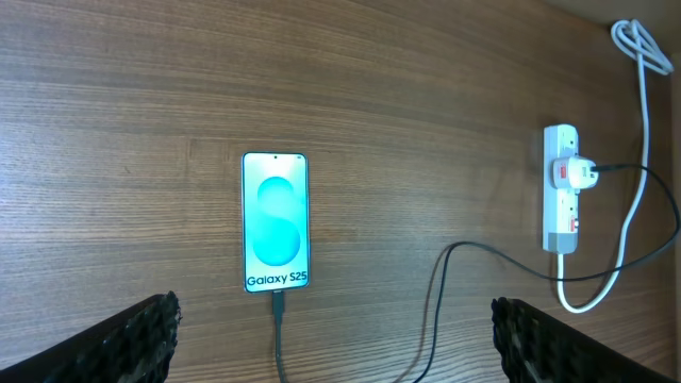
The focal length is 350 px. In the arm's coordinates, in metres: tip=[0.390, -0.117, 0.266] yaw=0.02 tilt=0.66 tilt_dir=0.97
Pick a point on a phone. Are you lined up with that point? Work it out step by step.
Phone: at (275, 202)
Going straight down, the gripper lands at: (226, 240)
Offset right in the picture ~ 0.047 m
Offset up in the picture ~ 0.040 m
Picture right, in the arm's axes = (cos(yaw), sin(yaw)) = (cos(0.02), sin(0.02)) = (1.000, 0.020)
Picture up, in the arm's axes = (-sin(yaw), cos(yaw)) = (-0.020, 1.000)
Move = offset right * picture right + offset up * picture up = 0.047 * (1.000, 0.020) + 0.040 * (-0.020, 1.000) = (0.046, 0.041) m
New position = tip + move = (0.390, -0.117) + (0.046, 0.041) = (0.436, -0.076) m
Distance to move = sqrt(0.046**2 + 0.041**2) = 0.062 m
Lined up (within 0.02 m)? 0.062 >= 0.02, so no
